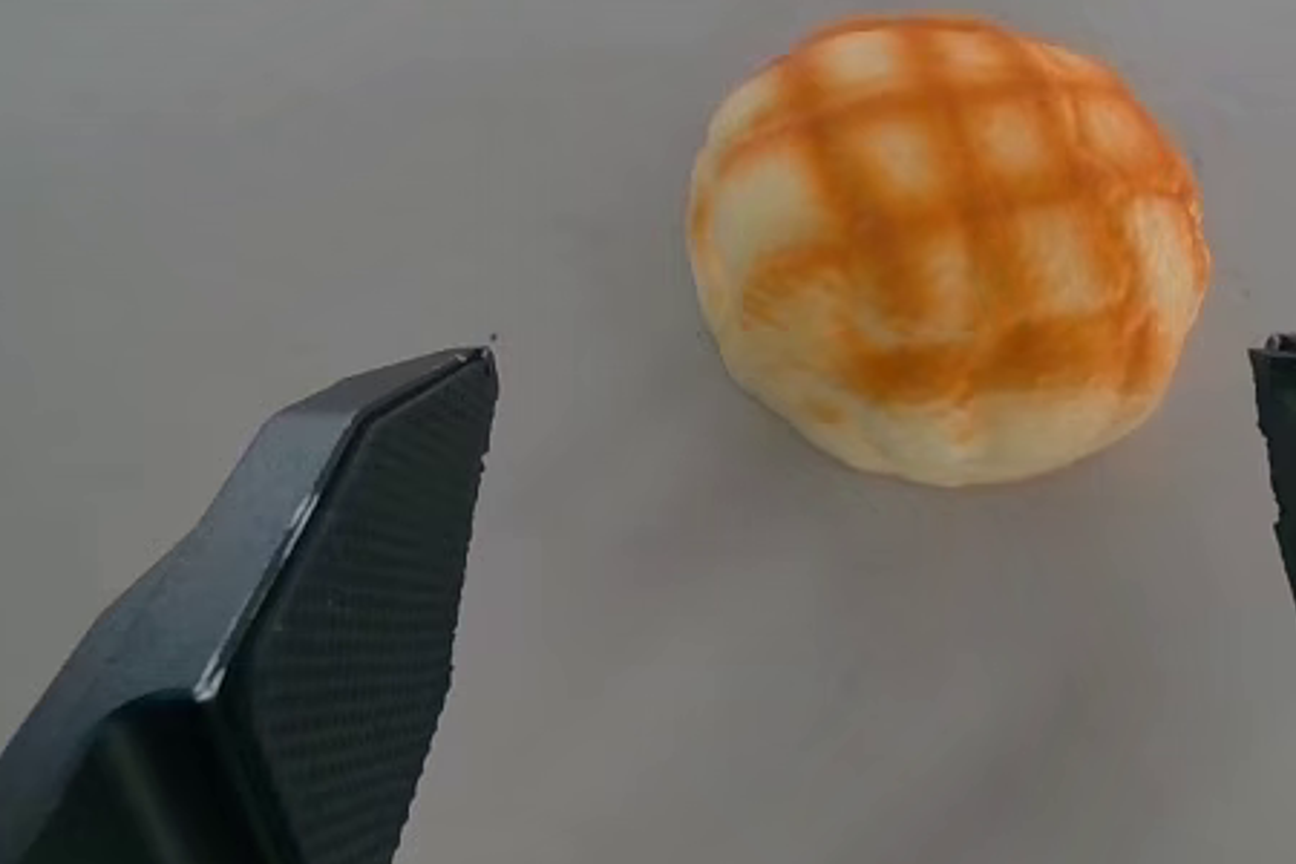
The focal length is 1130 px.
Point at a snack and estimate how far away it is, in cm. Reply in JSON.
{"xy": [948, 243], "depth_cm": 16.9}
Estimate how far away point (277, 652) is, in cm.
6.2
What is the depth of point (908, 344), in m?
0.170
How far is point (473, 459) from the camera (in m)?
0.098
